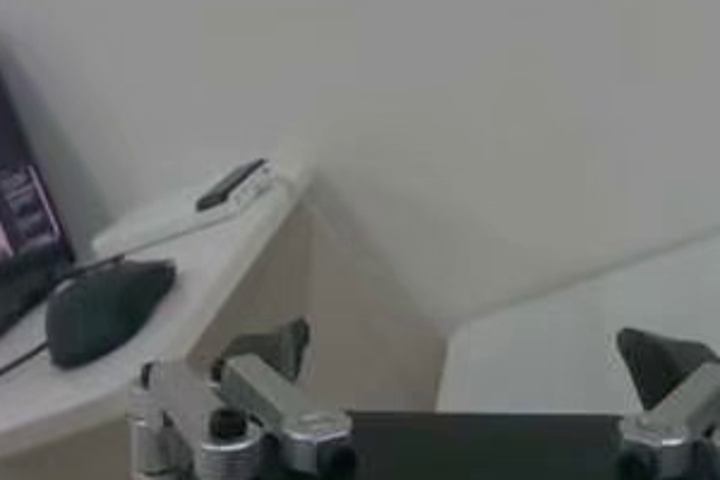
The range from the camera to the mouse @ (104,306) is 49 cm.
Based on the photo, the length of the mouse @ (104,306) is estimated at 9 cm.
